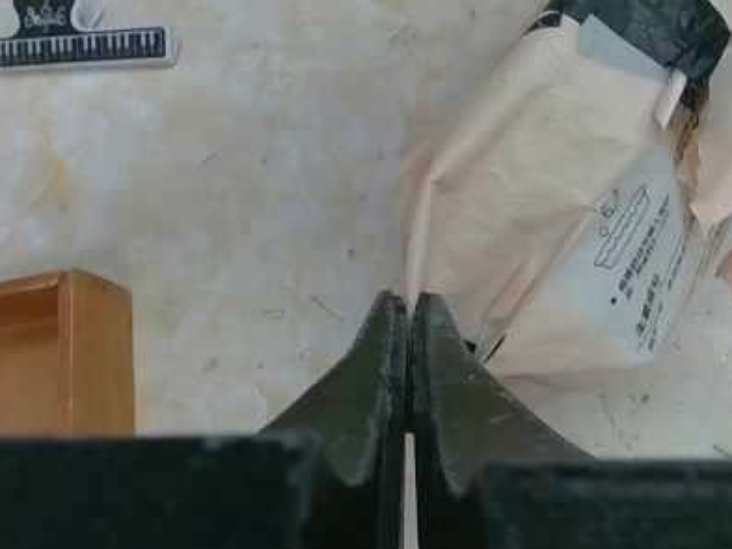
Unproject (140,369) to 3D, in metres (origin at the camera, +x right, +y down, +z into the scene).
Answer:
(-0.106, 0.044, 0.353)

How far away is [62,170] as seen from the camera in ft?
1.292

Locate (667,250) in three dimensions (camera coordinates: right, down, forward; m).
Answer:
(0.078, -0.006, 0.183)

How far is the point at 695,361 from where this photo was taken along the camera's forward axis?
0.296 meters

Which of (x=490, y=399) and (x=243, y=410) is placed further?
(x=243, y=410)

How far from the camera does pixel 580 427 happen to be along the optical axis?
0.986 feet

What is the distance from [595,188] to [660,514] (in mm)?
122

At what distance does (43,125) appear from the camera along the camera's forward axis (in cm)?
40.4

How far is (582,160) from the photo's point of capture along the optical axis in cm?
14.3

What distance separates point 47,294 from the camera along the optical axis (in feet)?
1.091

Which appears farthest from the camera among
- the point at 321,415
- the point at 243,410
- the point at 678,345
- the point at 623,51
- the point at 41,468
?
the point at 243,410

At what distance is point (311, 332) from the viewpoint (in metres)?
0.338

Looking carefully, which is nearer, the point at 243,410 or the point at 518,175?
the point at 518,175

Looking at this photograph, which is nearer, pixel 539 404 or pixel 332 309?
pixel 539 404

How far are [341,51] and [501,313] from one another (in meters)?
0.253

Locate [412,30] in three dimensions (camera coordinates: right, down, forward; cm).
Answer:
(2.4, -12.6, 36.6)

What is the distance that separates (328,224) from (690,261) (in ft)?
0.630

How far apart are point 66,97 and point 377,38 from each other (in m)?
0.177

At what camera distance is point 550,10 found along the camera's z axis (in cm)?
13.9

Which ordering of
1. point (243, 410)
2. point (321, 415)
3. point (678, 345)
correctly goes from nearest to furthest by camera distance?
1. point (321, 415)
2. point (678, 345)
3. point (243, 410)

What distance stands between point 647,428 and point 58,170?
12.55 inches

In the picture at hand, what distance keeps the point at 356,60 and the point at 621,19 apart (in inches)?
9.64

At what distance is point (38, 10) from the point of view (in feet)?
1.320
